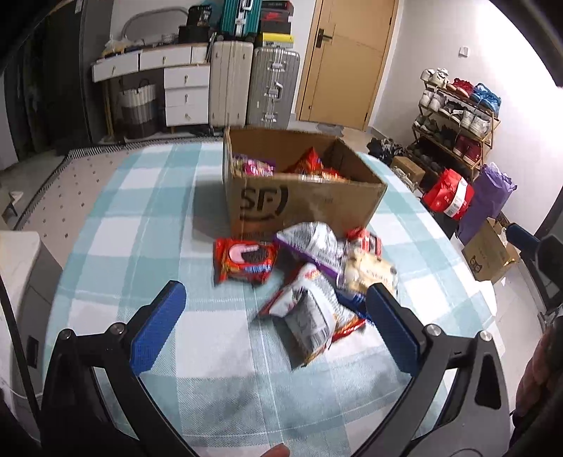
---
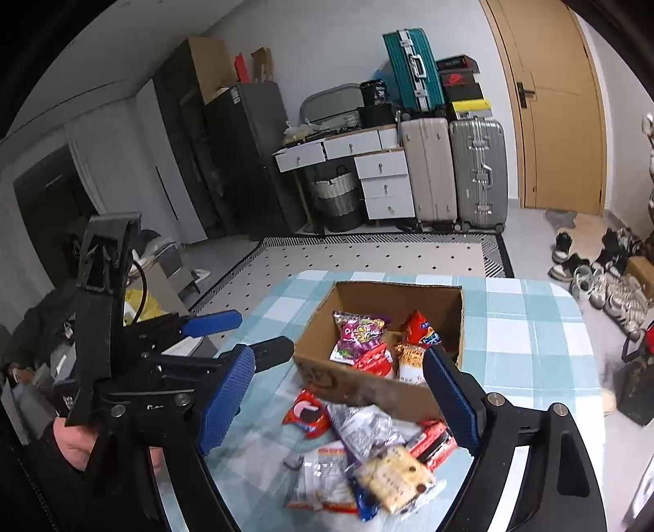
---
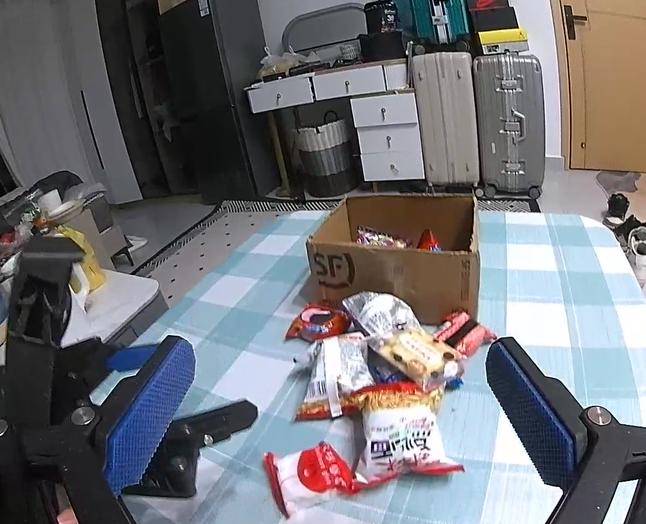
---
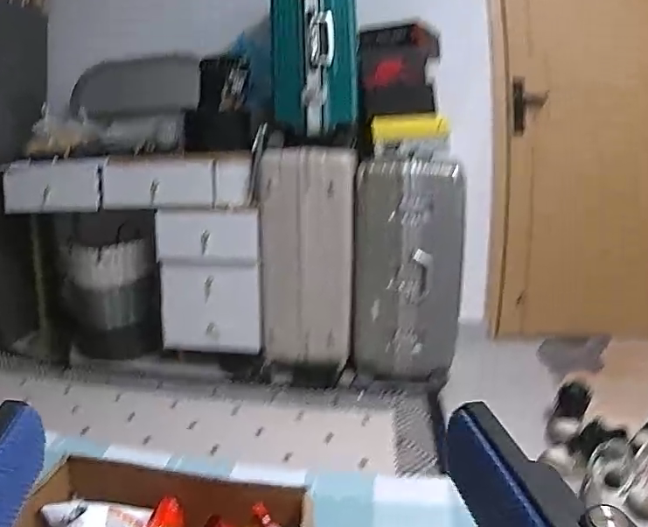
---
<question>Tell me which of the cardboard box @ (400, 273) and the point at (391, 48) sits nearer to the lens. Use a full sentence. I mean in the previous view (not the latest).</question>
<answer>When the cardboard box @ (400, 273) and the point at (391, 48) are compared by distance to the camera, the closer is the cardboard box @ (400, 273).</answer>
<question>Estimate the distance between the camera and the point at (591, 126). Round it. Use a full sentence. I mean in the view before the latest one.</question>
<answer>The photo places the point at (591, 126) at a depth of 182 cm.</answer>
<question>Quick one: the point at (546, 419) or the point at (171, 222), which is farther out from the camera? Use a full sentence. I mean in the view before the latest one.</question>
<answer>Checking the point at (171, 222) against the point at (546, 419), the farther from the camera turns out to be the point at (171, 222).</answer>
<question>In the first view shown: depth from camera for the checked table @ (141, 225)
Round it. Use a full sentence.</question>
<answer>The camera is separated from the checked table @ (141, 225) by 33 cm.</answer>
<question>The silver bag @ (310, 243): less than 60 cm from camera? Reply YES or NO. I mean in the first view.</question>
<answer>YES</answer>
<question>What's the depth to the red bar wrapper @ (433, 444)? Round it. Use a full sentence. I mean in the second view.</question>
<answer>The photo places the red bar wrapper @ (433, 444) at a depth of 24 cm.</answer>
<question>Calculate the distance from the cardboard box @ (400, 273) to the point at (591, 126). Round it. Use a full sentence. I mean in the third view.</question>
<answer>The cardboard box @ (400, 273) and the point at (591, 126) sit about 244 cm from each other.</answer>
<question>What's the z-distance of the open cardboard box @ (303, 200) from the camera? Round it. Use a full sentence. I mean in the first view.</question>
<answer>Judging by eye, the open cardboard box @ (303, 200) is 29 cm from the camera.</answer>
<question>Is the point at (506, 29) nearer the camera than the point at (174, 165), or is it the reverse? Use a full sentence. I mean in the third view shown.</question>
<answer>Comparing the point at (506, 29) and the point at (174, 165), the smaller distance from the camera belongs to the point at (506, 29).</answer>
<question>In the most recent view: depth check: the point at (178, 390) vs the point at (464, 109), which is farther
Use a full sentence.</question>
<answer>Of the point at (178, 390) and the point at (464, 109), the one farther from the camera is the point at (464, 109).</answer>
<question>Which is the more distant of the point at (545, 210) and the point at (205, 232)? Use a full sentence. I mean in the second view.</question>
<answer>Comparing the point at (205, 232) and the point at (545, 210), the more distant object is the point at (205, 232).</answer>
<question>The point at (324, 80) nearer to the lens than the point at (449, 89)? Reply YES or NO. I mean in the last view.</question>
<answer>YES</answer>
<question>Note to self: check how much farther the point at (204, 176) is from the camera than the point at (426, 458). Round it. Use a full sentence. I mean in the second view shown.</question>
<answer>The distance from the camera to the point at (204, 176) minus the distance to the point at (426, 458) comes out to 214 cm.</answer>
